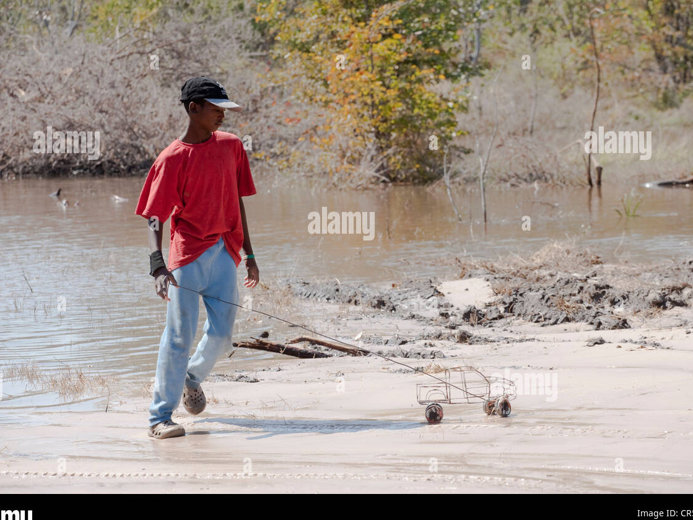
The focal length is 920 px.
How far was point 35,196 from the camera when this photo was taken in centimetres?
1875

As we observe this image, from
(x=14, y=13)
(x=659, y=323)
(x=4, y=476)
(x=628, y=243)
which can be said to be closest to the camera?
(x=4, y=476)

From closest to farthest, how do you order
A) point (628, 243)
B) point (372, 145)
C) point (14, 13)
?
point (628, 243) < point (372, 145) < point (14, 13)

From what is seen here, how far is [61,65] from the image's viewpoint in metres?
21.6

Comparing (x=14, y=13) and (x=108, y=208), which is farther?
(x=14, y=13)

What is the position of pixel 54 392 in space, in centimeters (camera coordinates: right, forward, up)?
(-187, 588, -85)

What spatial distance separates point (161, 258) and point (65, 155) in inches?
751

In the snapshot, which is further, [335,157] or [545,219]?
[335,157]

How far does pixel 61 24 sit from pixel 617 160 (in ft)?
80.5

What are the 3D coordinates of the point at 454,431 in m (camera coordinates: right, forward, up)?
(0.52, 4.42, -0.82)

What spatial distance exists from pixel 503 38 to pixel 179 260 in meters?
31.1

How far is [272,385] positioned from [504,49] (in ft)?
95.1

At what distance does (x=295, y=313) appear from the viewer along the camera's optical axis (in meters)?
8.31

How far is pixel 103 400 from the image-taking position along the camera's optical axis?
562cm

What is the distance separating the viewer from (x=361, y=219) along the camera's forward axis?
14.6 meters

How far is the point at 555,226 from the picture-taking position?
13397mm

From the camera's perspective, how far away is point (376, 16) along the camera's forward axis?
18.8 meters

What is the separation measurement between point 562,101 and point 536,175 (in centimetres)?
831

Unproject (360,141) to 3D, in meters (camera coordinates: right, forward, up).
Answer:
(0.29, 18.84, 2.43)

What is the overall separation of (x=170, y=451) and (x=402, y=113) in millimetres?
15190

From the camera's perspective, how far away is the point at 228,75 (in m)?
23.4

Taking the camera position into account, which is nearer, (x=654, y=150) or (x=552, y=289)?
(x=552, y=289)

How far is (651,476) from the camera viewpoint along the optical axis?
142 inches
